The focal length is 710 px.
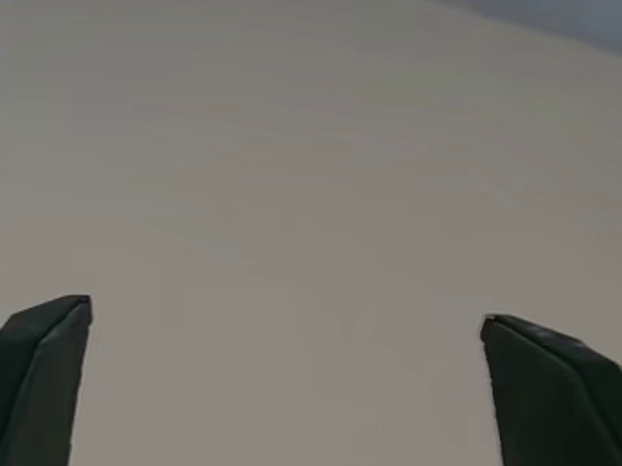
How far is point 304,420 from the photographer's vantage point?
299 mm

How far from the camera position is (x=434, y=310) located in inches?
14.76

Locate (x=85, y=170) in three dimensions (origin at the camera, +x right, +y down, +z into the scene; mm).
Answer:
(-161, -45, 500)

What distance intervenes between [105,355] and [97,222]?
13.2cm

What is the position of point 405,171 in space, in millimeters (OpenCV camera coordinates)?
(65, -42, 518)

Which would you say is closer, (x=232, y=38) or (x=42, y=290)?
(x=42, y=290)

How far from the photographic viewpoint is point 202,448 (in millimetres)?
281

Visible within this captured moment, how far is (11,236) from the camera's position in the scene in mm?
418

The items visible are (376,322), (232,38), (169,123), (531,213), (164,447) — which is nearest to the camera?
(164,447)

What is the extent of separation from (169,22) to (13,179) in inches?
16.52

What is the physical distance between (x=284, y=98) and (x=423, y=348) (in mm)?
348

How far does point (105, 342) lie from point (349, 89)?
397 mm

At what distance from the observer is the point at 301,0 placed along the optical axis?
3.118 feet

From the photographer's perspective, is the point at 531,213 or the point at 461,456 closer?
the point at 461,456

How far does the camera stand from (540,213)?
0.473 meters

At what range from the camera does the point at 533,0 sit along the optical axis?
1.127 meters

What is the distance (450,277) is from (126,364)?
0.607 ft

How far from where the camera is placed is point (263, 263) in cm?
40.6

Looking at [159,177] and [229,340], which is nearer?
[229,340]

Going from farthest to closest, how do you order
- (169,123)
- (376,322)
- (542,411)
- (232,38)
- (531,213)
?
(232,38) > (169,123) > (531,213) > (376,322) > (542,411)

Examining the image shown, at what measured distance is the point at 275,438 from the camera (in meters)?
0.290

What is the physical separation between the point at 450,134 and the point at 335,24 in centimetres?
33.1

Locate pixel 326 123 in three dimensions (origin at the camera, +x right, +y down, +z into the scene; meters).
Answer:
(0.011, -0.088, 0.593)
